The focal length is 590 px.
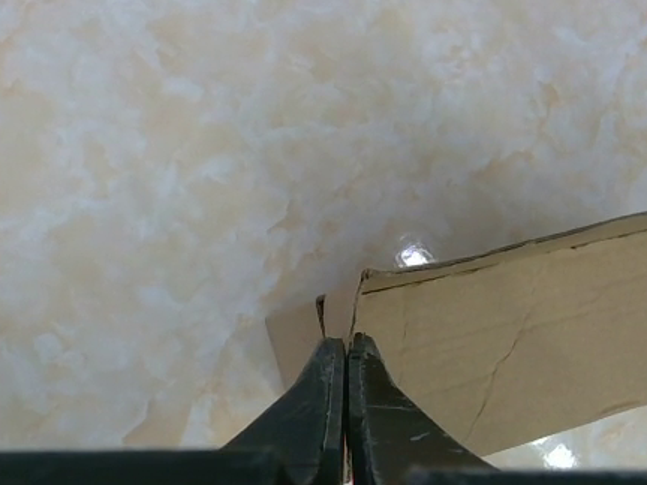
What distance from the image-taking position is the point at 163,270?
35.8cm

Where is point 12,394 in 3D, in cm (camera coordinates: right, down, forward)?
(-17.5, 8.6, 33.0)

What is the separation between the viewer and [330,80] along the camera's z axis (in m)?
0.402

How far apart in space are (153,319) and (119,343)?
24mm

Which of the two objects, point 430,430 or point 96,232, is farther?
point 96,232

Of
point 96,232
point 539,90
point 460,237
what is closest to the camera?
point 96,232

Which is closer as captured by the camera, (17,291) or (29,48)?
(17,291)

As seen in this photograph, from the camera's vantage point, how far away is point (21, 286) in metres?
0.343

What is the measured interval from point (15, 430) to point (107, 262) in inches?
4.18

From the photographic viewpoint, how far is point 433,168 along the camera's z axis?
0.400 m

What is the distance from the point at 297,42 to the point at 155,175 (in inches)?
5.22

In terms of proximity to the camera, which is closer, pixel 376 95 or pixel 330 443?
pixel 330 443

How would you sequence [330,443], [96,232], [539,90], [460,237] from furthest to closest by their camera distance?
[539,90], [460,237], [96,232], [330,443]

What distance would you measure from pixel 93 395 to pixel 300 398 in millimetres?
275

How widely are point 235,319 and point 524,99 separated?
10.14 inches

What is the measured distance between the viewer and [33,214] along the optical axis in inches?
13.91

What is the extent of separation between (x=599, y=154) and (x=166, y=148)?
0.303 m

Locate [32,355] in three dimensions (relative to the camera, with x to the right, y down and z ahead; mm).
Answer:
(-167, 65, 336)

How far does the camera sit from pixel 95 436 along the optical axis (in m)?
0.331

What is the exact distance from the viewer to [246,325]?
0.358m

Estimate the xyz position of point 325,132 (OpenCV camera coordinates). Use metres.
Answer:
(0.002, -0.072, 0.393)

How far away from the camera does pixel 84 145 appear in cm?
36.7

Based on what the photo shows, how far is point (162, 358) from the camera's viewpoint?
0.346m
